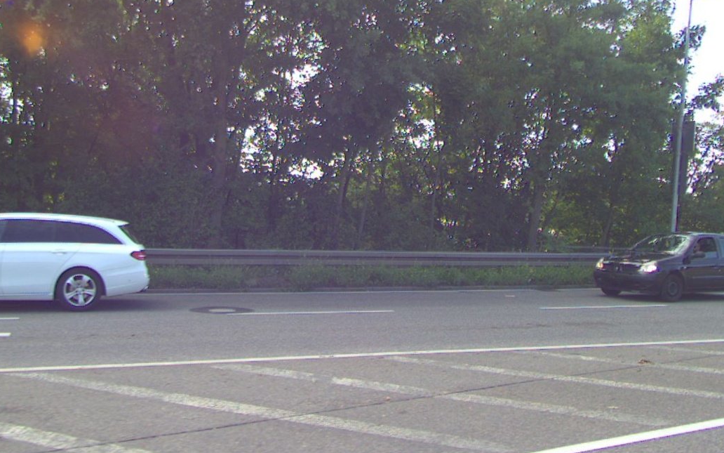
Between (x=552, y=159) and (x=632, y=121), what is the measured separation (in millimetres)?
2461

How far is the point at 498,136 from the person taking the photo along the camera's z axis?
2427 cm

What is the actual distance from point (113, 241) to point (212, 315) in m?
2.25

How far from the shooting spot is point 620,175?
27216 mm

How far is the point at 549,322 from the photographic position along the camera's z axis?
10244mm

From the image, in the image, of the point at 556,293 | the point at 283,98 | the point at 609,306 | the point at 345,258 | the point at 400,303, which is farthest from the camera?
the point at 283,98

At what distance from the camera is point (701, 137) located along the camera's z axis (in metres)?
28.6

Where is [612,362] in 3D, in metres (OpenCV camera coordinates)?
(2.58, 1.37, 7.74)

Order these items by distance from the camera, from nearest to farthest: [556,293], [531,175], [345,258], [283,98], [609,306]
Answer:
[609,306]
[556,293]
[345,258]
[283,98]
[531,175]

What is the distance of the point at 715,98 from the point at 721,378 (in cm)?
2696

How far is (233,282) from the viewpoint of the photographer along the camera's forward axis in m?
14.0

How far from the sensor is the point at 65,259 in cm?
1006

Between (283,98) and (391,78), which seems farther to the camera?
(283,98)

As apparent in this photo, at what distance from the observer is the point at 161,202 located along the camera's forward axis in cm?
1808

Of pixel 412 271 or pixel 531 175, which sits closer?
pixel 412 271

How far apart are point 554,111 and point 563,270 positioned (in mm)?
5823

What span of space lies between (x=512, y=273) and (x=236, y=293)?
7.50m

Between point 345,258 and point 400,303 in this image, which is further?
point 345,258

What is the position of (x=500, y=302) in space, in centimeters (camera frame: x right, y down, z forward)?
(237, 128, 1260)

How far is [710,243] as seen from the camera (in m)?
16.3

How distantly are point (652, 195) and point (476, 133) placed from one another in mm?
8190

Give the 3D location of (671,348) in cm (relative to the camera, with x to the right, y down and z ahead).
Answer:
(357, 137, 876)

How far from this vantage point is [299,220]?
1929cm
